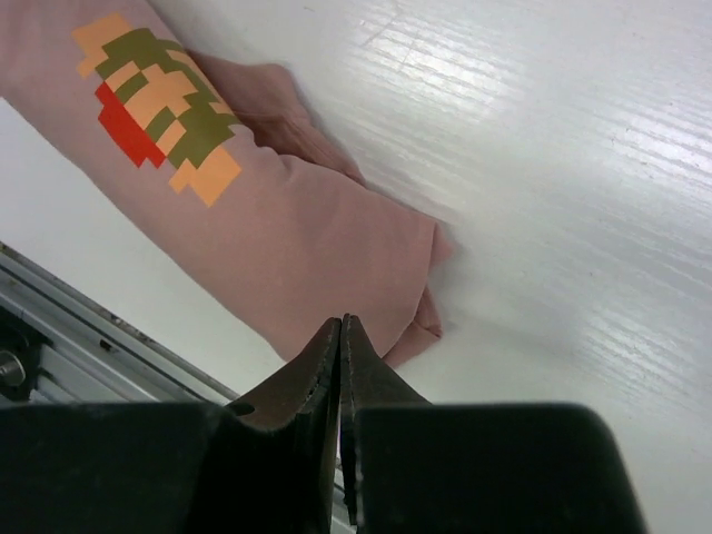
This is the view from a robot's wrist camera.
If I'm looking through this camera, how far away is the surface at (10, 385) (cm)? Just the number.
33.7
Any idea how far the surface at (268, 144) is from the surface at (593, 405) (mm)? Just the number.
195
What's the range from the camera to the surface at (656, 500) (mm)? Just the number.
195
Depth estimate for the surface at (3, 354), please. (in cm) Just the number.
33.1
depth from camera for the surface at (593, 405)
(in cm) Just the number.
19.6
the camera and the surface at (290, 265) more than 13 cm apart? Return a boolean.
true
